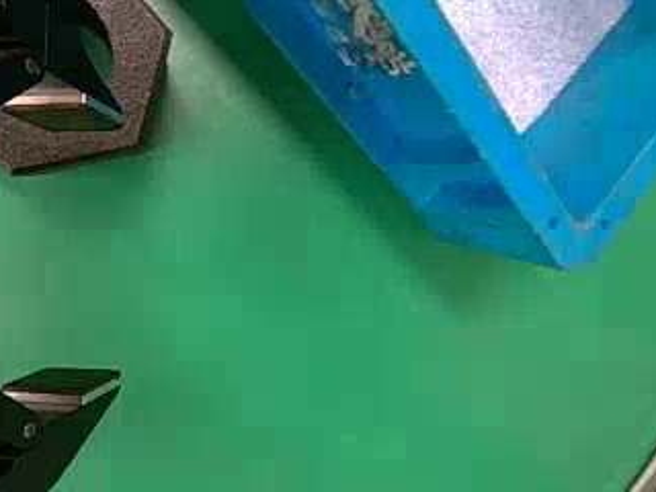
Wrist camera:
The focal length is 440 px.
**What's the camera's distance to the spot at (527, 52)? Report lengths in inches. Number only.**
11.2

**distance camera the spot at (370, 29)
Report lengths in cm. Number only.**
19.9

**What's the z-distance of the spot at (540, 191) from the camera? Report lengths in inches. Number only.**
7.7

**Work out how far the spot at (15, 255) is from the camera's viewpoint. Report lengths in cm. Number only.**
22.1

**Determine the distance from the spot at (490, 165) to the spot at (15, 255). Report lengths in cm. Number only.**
23.3

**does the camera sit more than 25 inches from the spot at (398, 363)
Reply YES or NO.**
NO

